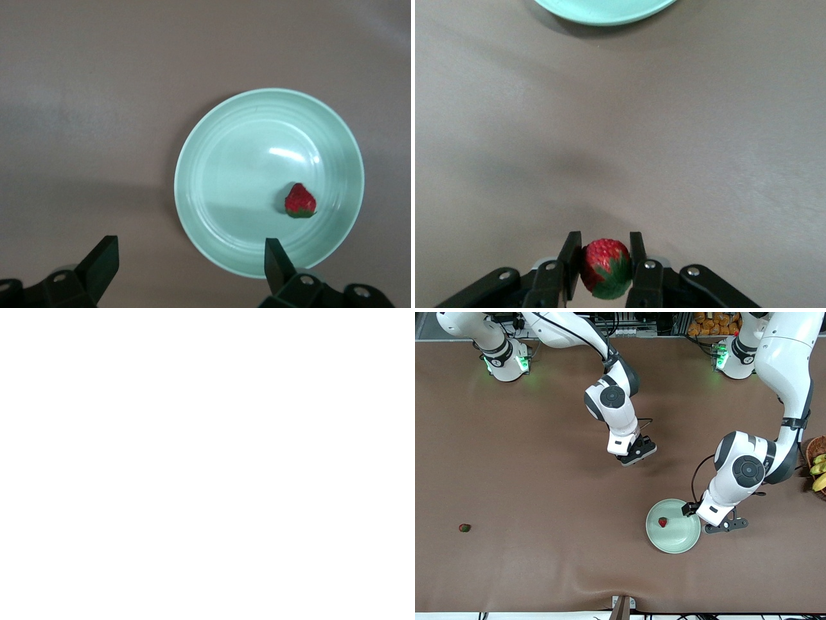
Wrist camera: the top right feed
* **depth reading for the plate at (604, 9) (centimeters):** 22
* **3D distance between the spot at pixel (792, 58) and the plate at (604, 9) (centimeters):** 17
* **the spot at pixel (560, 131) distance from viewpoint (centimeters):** 23
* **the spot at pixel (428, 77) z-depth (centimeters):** 25
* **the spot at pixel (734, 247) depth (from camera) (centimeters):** 20
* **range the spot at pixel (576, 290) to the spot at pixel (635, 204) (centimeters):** 9
